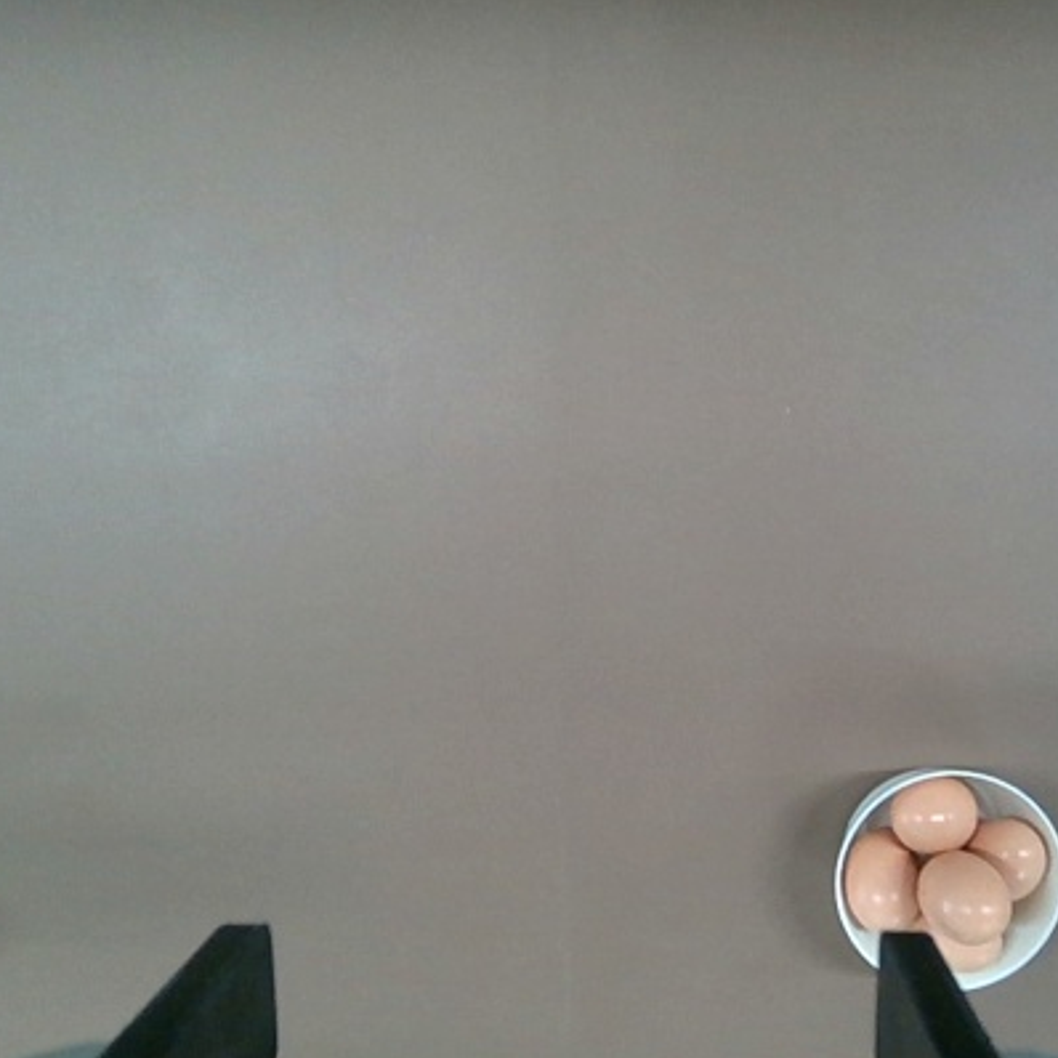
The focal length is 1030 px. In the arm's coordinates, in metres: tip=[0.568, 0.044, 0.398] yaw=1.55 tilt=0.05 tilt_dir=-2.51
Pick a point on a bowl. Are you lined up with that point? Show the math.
Bowl: at (998, 798)
Spot straight below the gripper: (647, 632)
Error right in the picture ≈ 0.186 m
Error up in the picture ≈ -0.089 m
Picture right, in the arm's axes = (cos(yaw), sin(yaw)) = (cos(1.55), sin(1.55)) = (0.021, 1.000)
Picture up, in the arm's axes = (-sin(yaw), cos(yaw)) = (-1.000, 0.021)
Move = error right · picture right + error up · picture up = 0.186 · (0.021, 1.000) + (-0.089) · (-1.000, 0.021) = (0.093, 0.184) m
Target = tip + move = (0.568, 0.044) + (0.093, 0.184) = (0.661, 0.228) m
Distance to move = √(0.093² + 0.184²) = 0.206 m
Lined up (within 0.02 m)? 0.206 ≥ 0.02, so no
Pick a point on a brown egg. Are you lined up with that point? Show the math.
Brown egg: at (960, 894)
Spot straight below the gripper: (647, 632)
Error right in the picture ≈ 0.153 m
Error up in the picture ≈ -0.122 m
Picture right, in the arm's axes = (cos(yaw), sin(yaw)) = (cos(1.55), sin(1.55)) = (0.021, 1.000)
Picture up, in the arm's axes = (-sin(yaw), cos(yaw)) = (-1.000, 0.021)
Move = error right · picture right + error up · picture up = 0.153 · (0.021, 1.000) + (-0.122) · (-1.000, 0.021) = (0.125, 0.150) m
Target = tip + move = (0.568, 0.044) + (0.125, 0.150) = (0.693, 0.194) m
Distance to move = √(0.125² + 0.150²) = 0.195 m
Lined up (within 0.02 m)? 0.195 ≥ 0.02, so no
